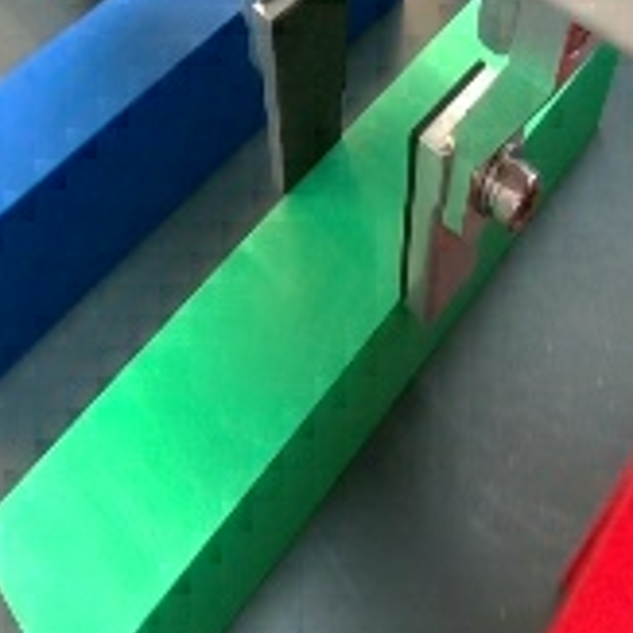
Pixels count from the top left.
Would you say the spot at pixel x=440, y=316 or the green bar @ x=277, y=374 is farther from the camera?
the spot at pixel x=440, y=316
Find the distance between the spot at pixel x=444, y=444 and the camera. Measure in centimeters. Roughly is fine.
16 centimeters
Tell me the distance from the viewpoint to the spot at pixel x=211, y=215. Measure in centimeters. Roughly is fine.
20 centimeters
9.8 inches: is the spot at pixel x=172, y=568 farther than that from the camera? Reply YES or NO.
NO
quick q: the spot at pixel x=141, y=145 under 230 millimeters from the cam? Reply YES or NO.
YES
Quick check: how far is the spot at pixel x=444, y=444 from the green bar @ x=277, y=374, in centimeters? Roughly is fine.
5 centimeters
